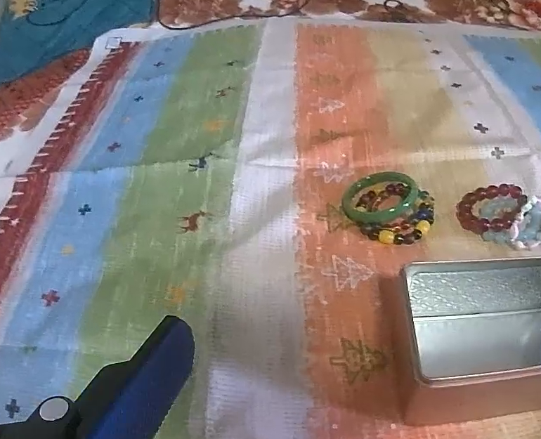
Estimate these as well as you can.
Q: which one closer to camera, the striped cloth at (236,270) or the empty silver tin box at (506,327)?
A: The empty silver tin box is in front.
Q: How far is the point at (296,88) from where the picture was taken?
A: Depth: 57.9 cm.
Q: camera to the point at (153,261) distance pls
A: I'd estimate 38.4 cm.
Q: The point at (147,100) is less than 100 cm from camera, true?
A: yes
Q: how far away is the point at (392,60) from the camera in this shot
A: Maybe 62.9 cm.
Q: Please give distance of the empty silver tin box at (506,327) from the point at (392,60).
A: Around 47.9 cm.
